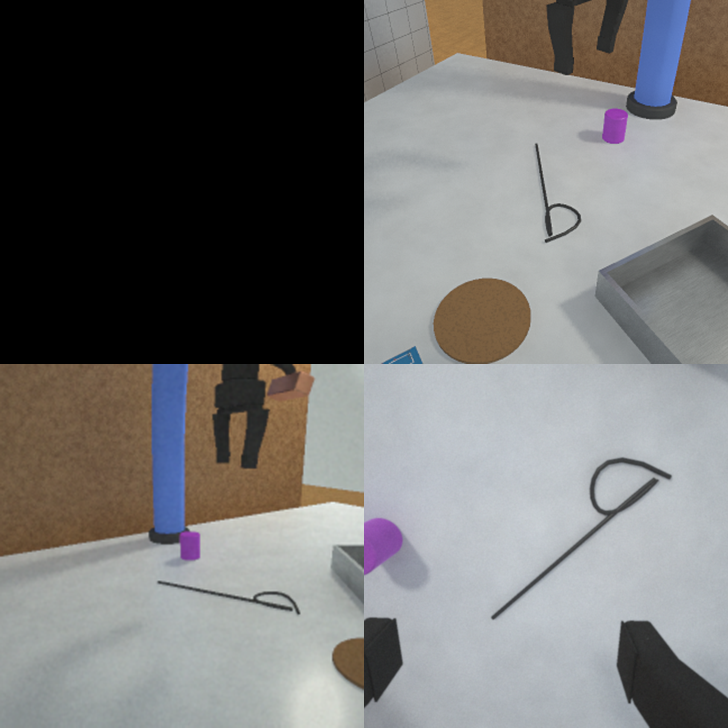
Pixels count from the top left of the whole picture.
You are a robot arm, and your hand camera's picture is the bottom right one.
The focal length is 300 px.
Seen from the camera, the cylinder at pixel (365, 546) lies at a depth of 23.1 cm.
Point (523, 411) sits 23.9 cm from the camera.
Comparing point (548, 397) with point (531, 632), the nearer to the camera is point (548, 397).
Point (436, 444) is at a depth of 24.9 cm.
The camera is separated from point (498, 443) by 24.8 cm.
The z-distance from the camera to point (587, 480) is 25.7 cm.
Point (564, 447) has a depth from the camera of 24.8 cm.
